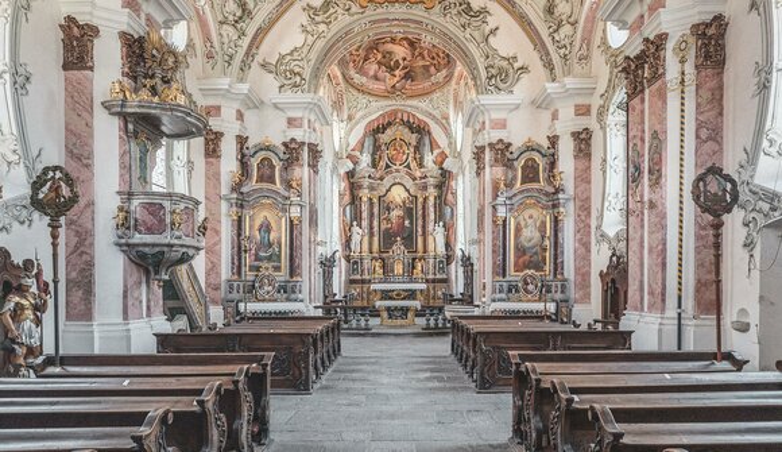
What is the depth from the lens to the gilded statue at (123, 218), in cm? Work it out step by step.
Edge pixels: (122, 203), (122, 230)
True size across the line of sight ≈ 34.1 cm
Apparent size = 230 - 203 = 27 px
Focal length ≈ 680 px
Distance = focal length × true size / apparent size = 680 × 34.1 / 27 = 858.8 cm
